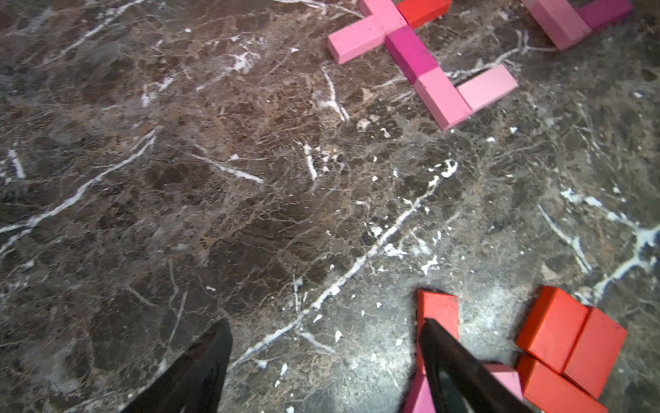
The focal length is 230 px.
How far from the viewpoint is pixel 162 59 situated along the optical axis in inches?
10.95

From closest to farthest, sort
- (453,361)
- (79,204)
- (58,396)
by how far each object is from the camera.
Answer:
(453,361) → (58,396) → (79,204)

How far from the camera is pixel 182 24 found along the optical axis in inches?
11.37

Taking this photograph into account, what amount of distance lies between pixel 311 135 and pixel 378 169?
8.0 centimetres

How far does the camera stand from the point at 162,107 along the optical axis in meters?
0.264

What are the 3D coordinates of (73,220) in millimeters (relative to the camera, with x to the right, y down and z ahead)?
(-258, 19, 237)

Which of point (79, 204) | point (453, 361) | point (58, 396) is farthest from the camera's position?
point (79, 204)

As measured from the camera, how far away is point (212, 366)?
81 mm

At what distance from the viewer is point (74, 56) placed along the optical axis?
0.922 feet

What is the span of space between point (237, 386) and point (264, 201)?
0.156 m

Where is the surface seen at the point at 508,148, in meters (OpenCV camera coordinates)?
(0.197, -0.052, 0.246)

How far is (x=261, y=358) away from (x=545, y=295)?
262 mm

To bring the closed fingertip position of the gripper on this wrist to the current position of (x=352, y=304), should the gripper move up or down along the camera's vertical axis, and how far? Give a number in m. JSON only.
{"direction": "down", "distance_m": 0.040}

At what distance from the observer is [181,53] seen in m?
0.279

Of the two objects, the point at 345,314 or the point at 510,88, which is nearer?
the point at 345,314

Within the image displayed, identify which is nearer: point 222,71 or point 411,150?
point 411,150

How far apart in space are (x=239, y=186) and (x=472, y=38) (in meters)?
0.319

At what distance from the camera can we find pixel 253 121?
10.17 inches

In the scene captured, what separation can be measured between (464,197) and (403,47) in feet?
0.550

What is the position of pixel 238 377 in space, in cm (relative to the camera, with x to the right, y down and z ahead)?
(-7.6, 14.6, 20.4)

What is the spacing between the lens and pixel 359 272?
0.727 ft

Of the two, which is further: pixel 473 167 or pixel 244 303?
pixel 473 167

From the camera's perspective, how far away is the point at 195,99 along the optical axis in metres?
0.265

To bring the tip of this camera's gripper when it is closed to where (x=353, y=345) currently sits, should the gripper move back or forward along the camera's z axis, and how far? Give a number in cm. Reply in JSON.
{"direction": "forward", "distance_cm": 11.3}

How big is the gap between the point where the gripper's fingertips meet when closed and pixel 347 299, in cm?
12.8

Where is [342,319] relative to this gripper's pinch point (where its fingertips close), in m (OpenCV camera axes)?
(0.017, 0.052, 0.117)

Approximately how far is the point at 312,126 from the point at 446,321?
0.713ft
